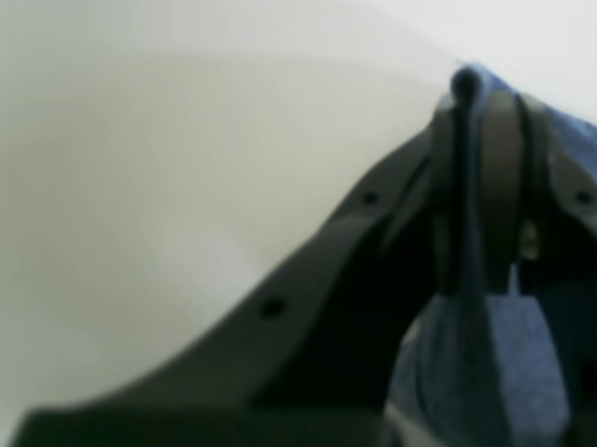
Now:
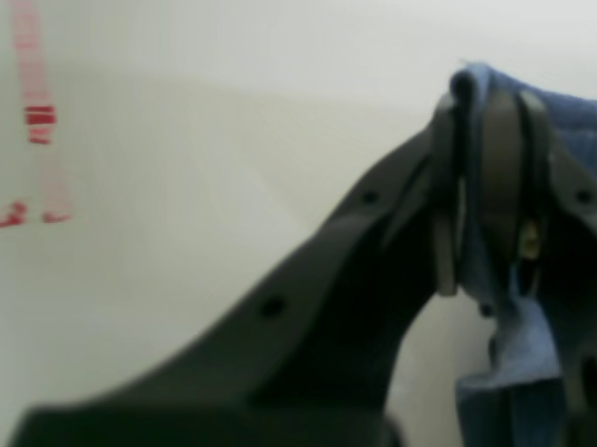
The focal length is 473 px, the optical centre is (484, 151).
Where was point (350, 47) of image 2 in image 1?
[121, 48]
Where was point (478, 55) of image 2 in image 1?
[334, 57]
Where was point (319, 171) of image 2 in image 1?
[75, 247]
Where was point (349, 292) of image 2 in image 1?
on the gripper
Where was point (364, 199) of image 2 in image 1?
on the gripper
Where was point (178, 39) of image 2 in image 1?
out of view
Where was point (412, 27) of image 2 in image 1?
[225, 16]
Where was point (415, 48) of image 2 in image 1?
[232, 48]
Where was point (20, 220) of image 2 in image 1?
out of view
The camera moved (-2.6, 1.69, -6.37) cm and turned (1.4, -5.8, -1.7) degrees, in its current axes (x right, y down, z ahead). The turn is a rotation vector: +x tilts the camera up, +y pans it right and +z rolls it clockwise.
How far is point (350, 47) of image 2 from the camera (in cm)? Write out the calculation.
In image 1: (121, 48)
Lens distortion: small
Corrected for the turn = (121, 48) rotated by (-1.4, 5.8, 1.7) degrees = (196, 57)
Shift in x = 196 - 350 = -154 px
Pixels from centre = 196 - 484 = -288 px
Depth = (focal length * move right - pixels from centre * move ahead) / shift = (473 * (-2.6) - (-288) * (-6.37)) / (-154) = (-1229.8 - 1834.56) / (-154) = -3064.36 / (-154) = 19.9 cm
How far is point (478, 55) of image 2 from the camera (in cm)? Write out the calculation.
In image 1: (334, 57)
Lens distortion: small
Corrected for the turn = (334, 57) rotated by (-1.4, 5.8, 1.7) degrees = (388, 68)
Shift in x = 388 - 478 = -90 px
Pixels from centre = 388 - 484 = -96 px
Depth = (focal length * move right - pixels from centre * move ahead) / shift = (473 * (-2.6) - (-96) * (-6.37)) / (-90) = (-1229.8 - 611.52) / (-90) = -1841.32 / (-90) = 20.5 cm
